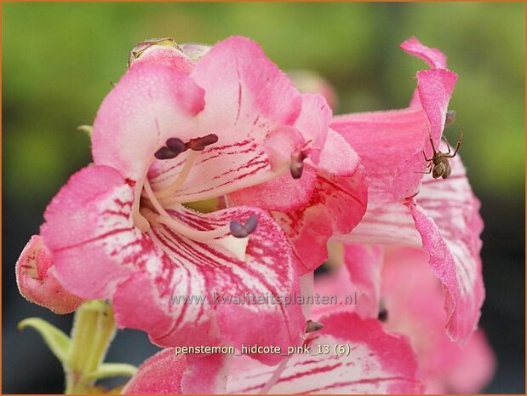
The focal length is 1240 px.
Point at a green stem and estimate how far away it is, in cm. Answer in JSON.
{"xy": [88, 344], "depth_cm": 15.0}
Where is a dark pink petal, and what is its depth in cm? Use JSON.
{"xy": [172, 267], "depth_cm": 12.4}
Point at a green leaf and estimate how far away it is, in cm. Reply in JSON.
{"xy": [111, 370], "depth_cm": 15.1}
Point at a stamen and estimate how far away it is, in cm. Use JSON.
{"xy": [180, 225], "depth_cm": 12.9}
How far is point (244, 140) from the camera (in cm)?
13.0
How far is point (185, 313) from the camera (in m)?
0.12
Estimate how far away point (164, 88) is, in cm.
12.3
